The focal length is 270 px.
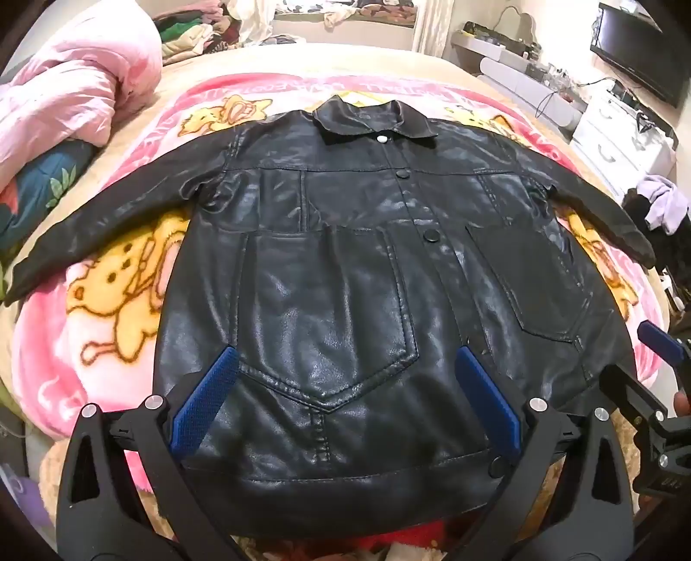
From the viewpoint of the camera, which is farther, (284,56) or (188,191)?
(284,56)

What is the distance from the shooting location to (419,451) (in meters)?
0.133

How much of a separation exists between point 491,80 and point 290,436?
250.3 cm

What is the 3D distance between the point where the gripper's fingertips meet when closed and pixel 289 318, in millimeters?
61

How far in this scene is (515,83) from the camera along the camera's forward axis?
49.78 inches

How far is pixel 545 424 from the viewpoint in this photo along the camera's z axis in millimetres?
53

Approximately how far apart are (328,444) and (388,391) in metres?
0.051

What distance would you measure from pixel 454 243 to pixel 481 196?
0.117 meters

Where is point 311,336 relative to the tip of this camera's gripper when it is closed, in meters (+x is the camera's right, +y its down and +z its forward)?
(-0.022, 0.006, 0.042)

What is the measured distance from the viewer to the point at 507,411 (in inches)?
2.51

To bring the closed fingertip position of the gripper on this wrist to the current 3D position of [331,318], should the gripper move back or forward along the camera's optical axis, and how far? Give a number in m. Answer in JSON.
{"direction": "forward", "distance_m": 0.052}

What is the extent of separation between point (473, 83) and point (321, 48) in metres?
0.800

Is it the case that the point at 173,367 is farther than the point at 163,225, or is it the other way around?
the point at 163,225

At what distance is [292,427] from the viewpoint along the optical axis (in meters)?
0.138

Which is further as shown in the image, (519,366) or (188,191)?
(188,191)

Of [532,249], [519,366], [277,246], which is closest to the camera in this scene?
[519,366]

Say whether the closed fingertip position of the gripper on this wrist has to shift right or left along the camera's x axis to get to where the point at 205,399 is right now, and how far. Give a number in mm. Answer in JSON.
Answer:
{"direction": "left", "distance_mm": 50}

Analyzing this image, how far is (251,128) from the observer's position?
31.5cm

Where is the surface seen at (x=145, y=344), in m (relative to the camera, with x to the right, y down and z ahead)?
(-0.161, 0.057, 0.166)

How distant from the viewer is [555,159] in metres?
0.434

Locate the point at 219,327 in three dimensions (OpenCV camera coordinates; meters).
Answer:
(-0.087, 0.036, 0.167)

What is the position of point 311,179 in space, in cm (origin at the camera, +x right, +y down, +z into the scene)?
(-3.9, -11.0, 29.3)

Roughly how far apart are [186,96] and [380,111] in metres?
0.527

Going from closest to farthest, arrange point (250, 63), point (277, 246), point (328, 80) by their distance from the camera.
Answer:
1. point (277, 246)
2. point (328, 80)
3. point (250, 63)

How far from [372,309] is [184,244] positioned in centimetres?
17.2

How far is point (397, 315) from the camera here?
0.623 feet

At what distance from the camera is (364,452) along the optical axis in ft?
0.434
